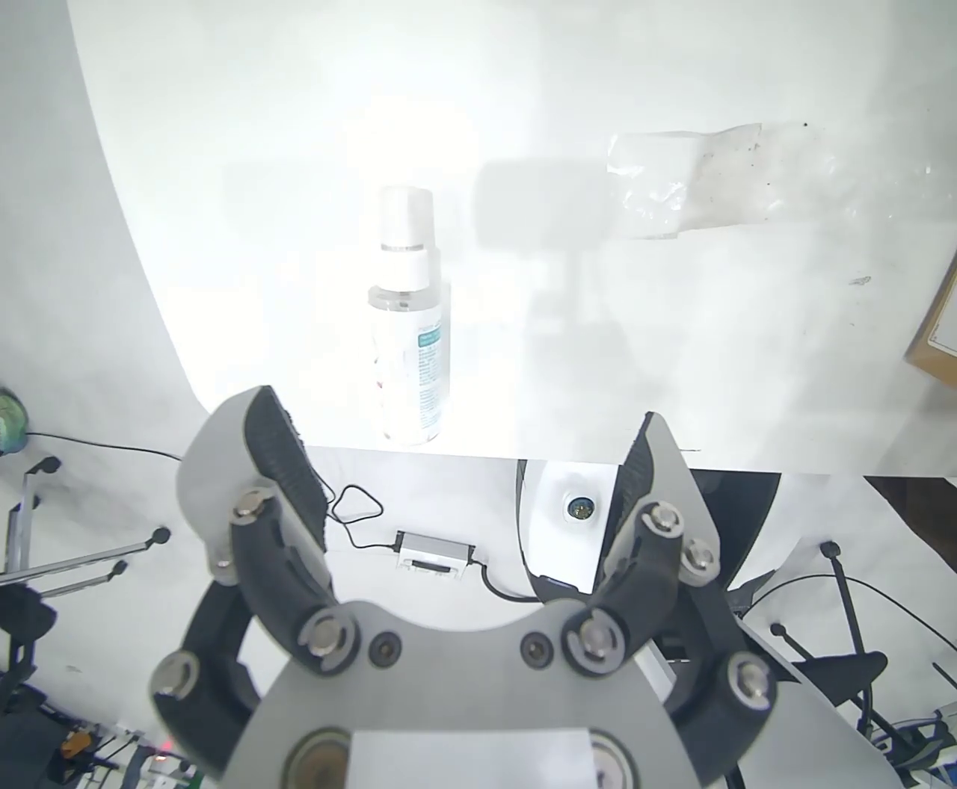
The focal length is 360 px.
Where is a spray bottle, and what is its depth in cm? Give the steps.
Location: (409, 321)
Opposite edges: (395, 187), (416, 444)
Span in the image = √((416 - 395)² + (444 - 187)²) = 258 px
True span ≈ 14.1 cm
Distance = focal length · true span / span in the image = 360 · 14.1 / 258 = 19.7 cm
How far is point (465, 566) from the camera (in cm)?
125.2
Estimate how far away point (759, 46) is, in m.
0.139
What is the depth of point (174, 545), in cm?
142.4
